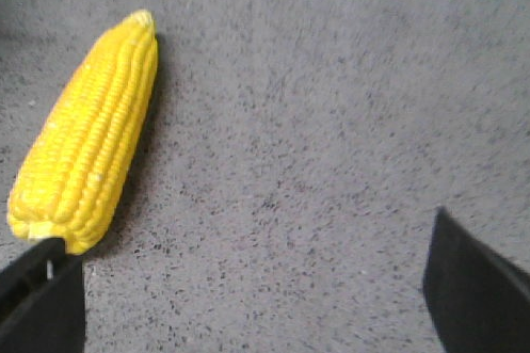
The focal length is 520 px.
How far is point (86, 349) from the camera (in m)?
0.24
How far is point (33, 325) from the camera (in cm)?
9.4
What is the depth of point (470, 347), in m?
0.10
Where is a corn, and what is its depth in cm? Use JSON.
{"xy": [65, 194], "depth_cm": 24.7}
